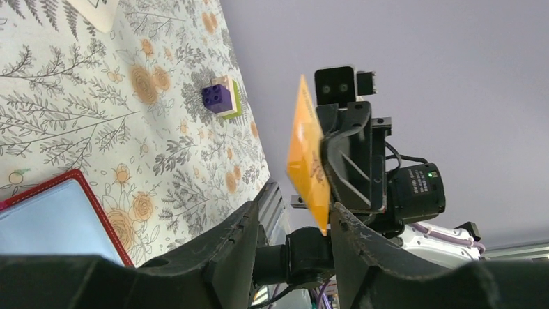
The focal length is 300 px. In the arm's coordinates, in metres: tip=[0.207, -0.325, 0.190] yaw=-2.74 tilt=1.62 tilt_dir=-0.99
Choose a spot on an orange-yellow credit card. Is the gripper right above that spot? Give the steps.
Orange-yellow credit card: pixel (306, 174)
Spot straight below the gripper: (292, 208)
Offset right in the picture: about -0.010 m (measured parallel to the ground, though from here the point appears right of the landing spot)
Offset up in the picture: about 0.011 m
Picture right, in the arm's axes = (cos(yaw), sin(yaw)) = (cos(-2.74), sin(-2.74)) = (-0.920, -0.391)
Picture up, in the arm's axes = (-sin(yaw), cos(yaw)) = (0.391, -0.920)
Move = offset right * picture right + offset up * picture up = -0.010 * (-0.920, -0.391) + 0.011 * (0.391, -0.920) = (0.014, -0.006) m
Goal = tip + move = (0.207, -0.325) + (0.014, -0.006) = (0.221, -0.331) m
Length of the move = sqrt(0.014^2 + (-0.006)^2) = 0.015 m
Lined up (within 0.02 m)? 0.015 < 0.02, so yes
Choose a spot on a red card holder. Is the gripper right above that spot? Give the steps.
Red card holder: pixel (74, 174)
Spot straight below the gripper: (292, 208)
Offset right in the picture: about -0.012 m
Offset up in the picture: about 0.072 m
Picture right, in the arm's axes = (cos(yaw), sin(yaw)) = (cos(-2.74), sin(-2.74)) = (-0.920, -0.391)
Picture up, in the arm's axes = (-sin(yaw), cos(yaw)) = (0.391, -0.920)
Move = offset right * picture right + offset up * picture up = -0.012 * (-0.920, -0.391) + 0.072 * (0.391, -0.920) = (0.039, -0.062) m
Goal = tip + move = (0.207, -0.325) + (0.039, -0.062) = (0.246, -0.387) m
Length of the move = sqrt(0.039^2 + (-0.062)^2) = 0.073 m
Lined up (within 0.02 m)? 0.073 >= 0.02, so no
